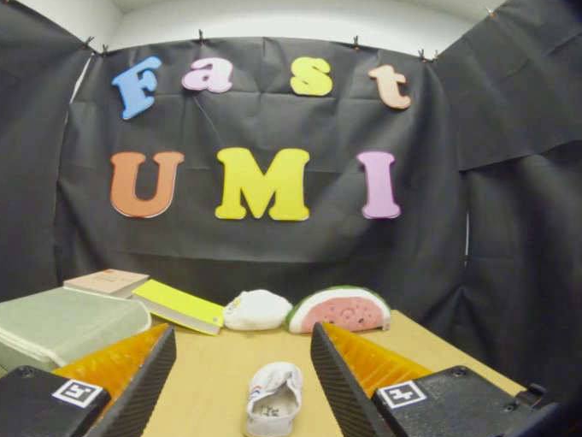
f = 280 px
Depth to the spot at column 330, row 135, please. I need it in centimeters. Looking through the camera, the spot at column 330, row 135 is about 108 cm away.
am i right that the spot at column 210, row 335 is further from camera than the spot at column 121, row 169 no
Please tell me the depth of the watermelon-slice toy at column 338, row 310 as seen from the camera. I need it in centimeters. Along the camera's viewing axis, the watermelon-slice toy at column 338, row 310 is 70 cm out.
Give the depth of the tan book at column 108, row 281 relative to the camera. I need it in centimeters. The estimated depth of the tan book at column 108, row 281 from the camera is 65 cm.
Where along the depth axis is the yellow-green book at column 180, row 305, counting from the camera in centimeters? The yellow-green book at column 180, row 305 lies at roughly 67 cm from the camera.
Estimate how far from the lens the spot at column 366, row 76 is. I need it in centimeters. In this image, the depth of the spot at column 366, row 76 is roughly 112 cm.
